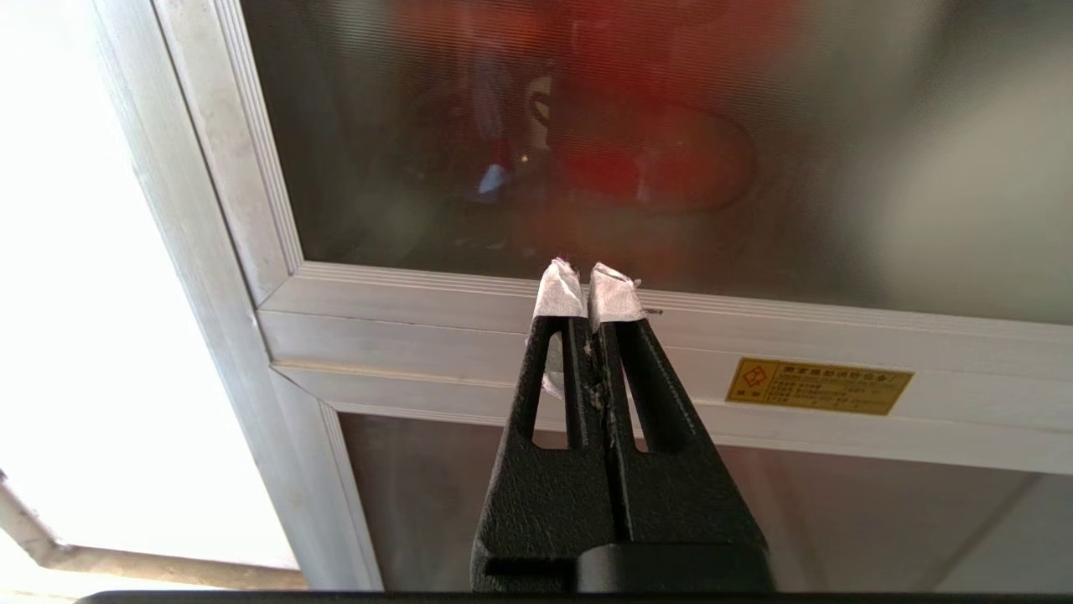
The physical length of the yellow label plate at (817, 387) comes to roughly 9cm.
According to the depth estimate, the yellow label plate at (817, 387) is 29cm from the camera.
